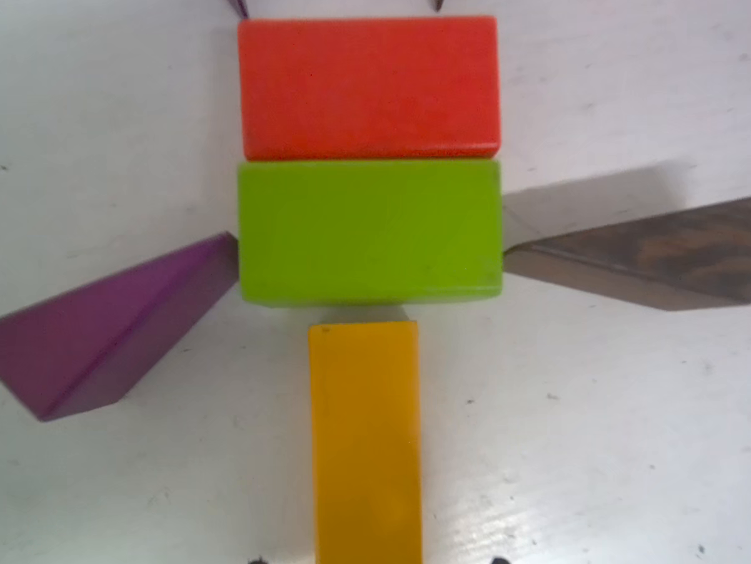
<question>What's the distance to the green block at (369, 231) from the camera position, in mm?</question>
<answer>Approximately 96 millimeters.</answer>
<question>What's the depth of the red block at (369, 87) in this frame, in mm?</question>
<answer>Its depth is about 97 millimeters.</answer>
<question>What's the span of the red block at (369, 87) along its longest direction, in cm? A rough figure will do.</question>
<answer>That's around 6 centimeters.</answer>
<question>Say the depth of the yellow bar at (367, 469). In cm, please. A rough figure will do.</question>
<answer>Its depth is about 11 centimeters.</answer>
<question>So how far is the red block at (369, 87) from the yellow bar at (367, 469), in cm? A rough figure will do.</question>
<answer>They're about 9 centimeters apart.</answer>
